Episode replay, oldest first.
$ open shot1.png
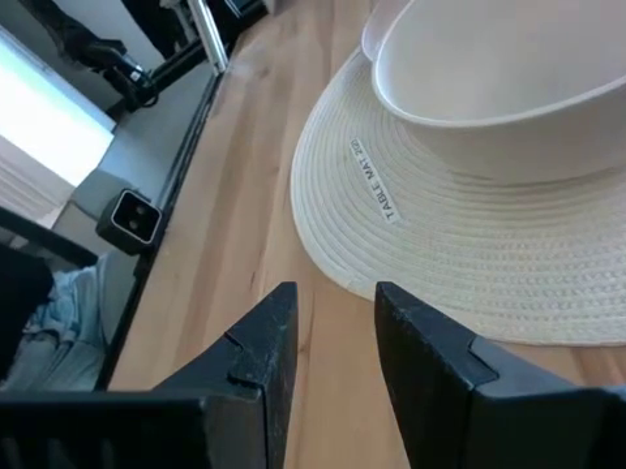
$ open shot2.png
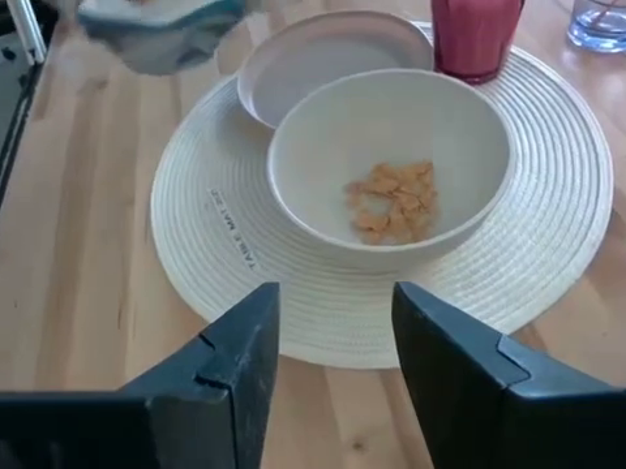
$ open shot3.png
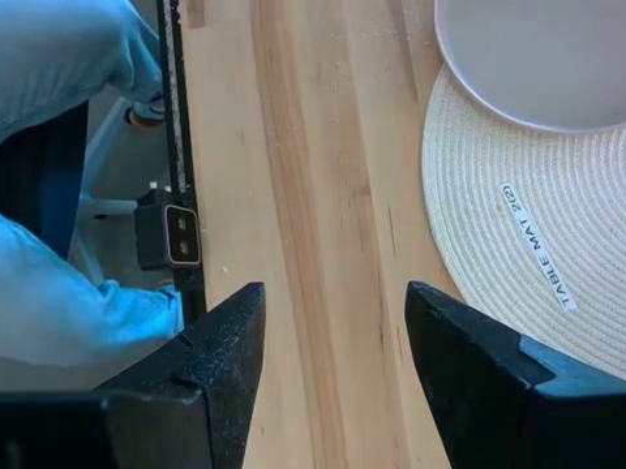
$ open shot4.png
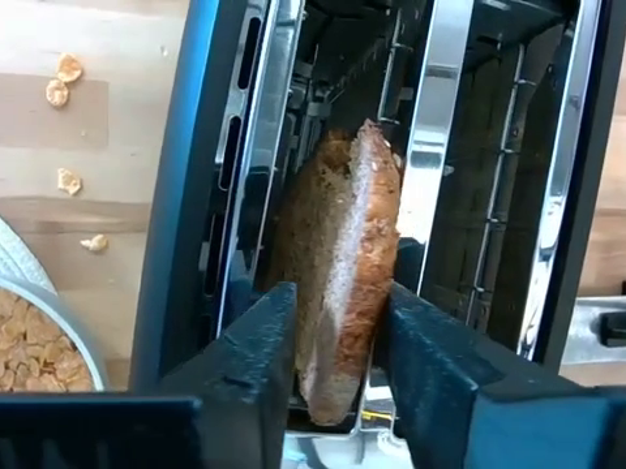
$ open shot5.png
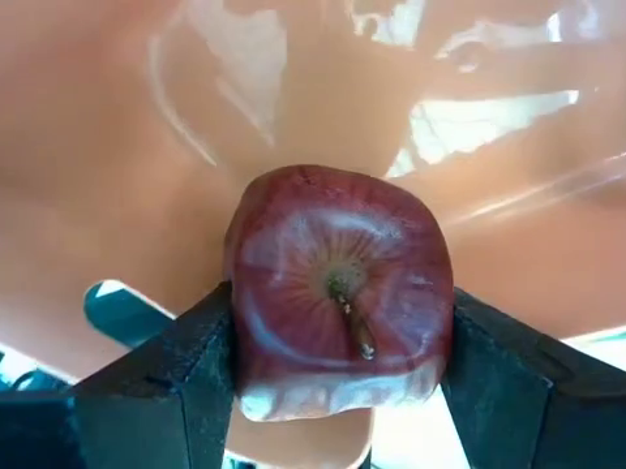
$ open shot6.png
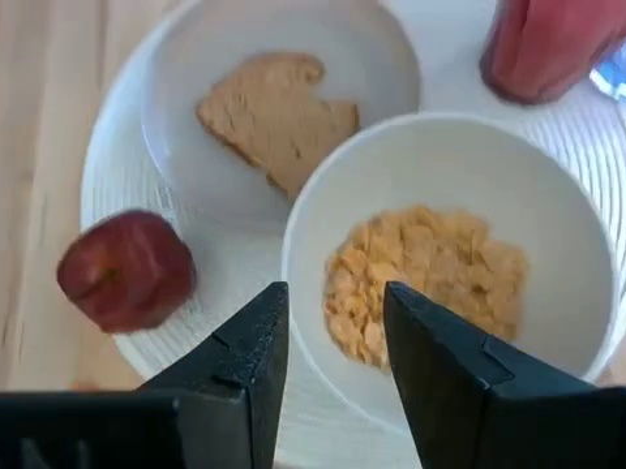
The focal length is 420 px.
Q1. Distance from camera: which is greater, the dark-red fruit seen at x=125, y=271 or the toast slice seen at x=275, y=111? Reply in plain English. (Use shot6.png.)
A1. Checking the dark-red fruit seen at x=125, y=271 against the toast slice seen at x=275, y=111, the farther from the camera turns out to be the toast slice.

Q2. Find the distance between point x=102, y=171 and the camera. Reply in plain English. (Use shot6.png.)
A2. The photo places point x=102, y=171 at a depth of 29.0 cm.

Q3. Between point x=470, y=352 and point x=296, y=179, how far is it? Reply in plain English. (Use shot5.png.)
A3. The real-world distance between point x=296, y=179 and point x=470, y=352 is approximately 5.2 cm.

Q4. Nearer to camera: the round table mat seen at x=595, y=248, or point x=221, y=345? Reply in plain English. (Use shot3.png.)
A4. Comparing how far the round table mat seen at x=595, y=248 and point x=221, y=345 are from the camera, the nearer is point x=221, y=345.

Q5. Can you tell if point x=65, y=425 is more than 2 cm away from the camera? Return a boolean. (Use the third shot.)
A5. true

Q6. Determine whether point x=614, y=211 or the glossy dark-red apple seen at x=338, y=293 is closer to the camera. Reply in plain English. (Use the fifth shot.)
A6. From the camera's viewpoint, the closer of point x=614, y=211 and the glossy dark-red apple seen at x=338, y=293 is the glossy dark-red apple seen at x=338, y=293.

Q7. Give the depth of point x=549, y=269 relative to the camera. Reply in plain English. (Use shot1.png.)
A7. Along the camera's viewing axis, point x=549, y=269 is 17.7 cm out.

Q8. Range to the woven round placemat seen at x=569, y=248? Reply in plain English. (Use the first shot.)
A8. The depth at the woven round placemat seen at x=569, y=248 is 17.8 cm.

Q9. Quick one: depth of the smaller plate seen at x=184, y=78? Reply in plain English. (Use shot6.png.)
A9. The smaller plate seen at x=184, y=78 has a depth from the camera of 29.9 cm.

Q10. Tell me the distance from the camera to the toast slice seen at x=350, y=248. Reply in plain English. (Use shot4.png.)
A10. By my estimate, the toast slice seen at x=350, y=248 is 9.9 cm from the camera.

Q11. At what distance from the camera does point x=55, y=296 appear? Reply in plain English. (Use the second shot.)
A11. The camera sees point x=55, y=296 at a depth of 33.2 cm.

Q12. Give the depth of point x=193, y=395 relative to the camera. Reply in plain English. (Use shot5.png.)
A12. The photo places point x=193, y=395 at a depth of 6.6 cm.

